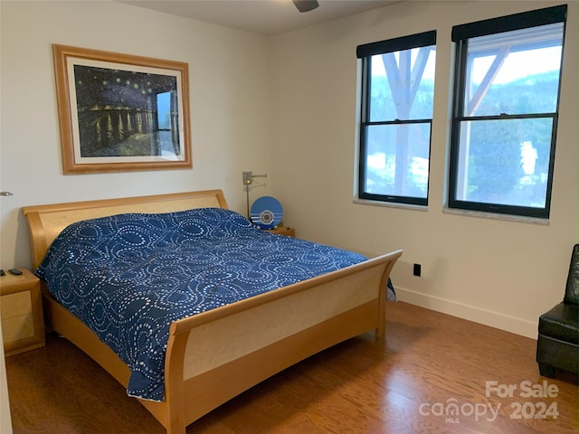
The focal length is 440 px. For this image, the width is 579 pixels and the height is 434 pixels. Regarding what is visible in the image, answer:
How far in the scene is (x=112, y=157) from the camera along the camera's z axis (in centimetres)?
362

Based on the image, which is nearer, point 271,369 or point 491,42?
point 271,369

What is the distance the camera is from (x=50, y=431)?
2.14 m

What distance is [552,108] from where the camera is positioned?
2953 mm

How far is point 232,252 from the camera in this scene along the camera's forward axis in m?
3.14

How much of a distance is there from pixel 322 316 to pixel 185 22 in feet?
9.64

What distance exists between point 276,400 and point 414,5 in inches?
122

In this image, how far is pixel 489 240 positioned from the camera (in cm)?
329

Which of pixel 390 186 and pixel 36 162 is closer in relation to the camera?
pixel 36 162

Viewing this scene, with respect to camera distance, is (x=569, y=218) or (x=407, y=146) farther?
(x=407, y=146)

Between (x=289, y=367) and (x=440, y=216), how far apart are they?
177 cm

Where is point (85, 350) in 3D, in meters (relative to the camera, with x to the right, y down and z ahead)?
(-1.26, 0.82, 2.68)

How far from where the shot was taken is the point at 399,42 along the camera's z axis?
3.60m

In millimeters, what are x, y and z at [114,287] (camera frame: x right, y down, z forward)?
(-979, 397, 2434)

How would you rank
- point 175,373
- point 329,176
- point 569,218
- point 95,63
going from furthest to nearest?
point 329,176, point 95,63, point 569,218, point 175,373

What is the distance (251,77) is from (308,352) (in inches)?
119

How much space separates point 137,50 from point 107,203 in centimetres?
132

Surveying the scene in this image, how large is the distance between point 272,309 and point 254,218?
7.36ft

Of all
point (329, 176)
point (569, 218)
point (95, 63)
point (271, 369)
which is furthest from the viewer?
point (329, 176)

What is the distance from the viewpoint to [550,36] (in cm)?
294

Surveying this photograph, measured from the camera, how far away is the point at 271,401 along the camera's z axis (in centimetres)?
238

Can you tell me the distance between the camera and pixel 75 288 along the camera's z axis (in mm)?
2684

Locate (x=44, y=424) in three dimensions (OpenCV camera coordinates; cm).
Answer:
(-124, 105, 220)
